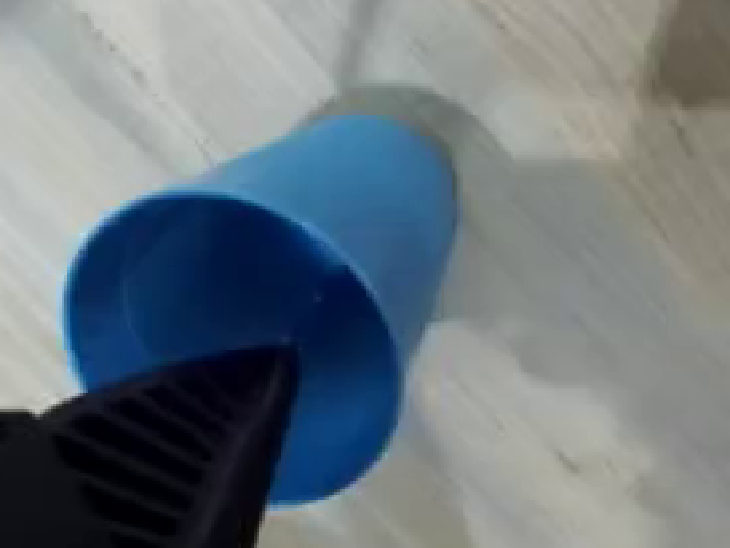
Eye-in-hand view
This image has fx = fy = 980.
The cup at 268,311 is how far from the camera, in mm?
293
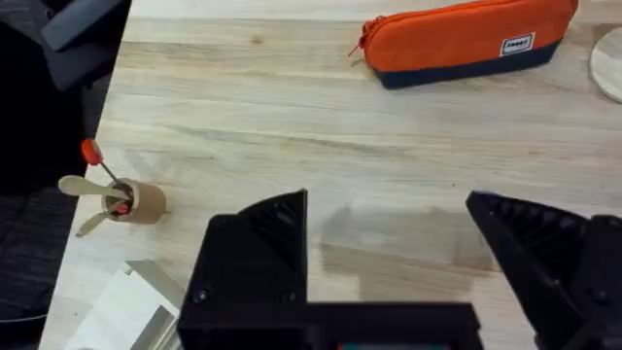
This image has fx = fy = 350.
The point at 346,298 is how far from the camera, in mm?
439
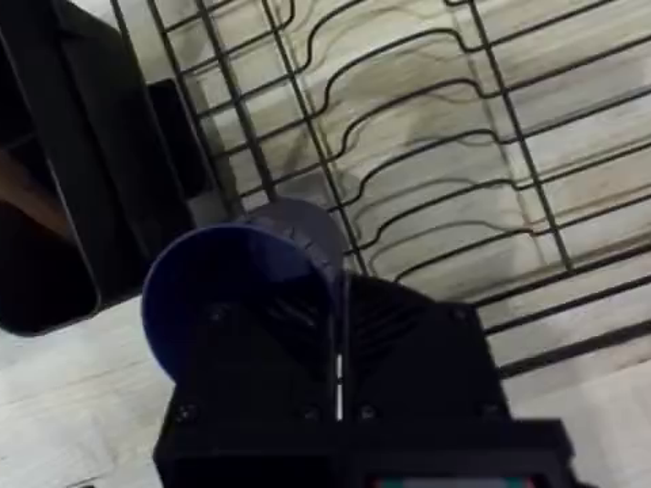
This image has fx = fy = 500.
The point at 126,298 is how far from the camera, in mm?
212
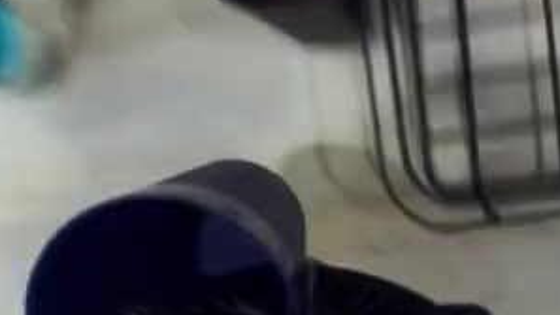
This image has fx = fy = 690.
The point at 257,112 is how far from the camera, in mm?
392
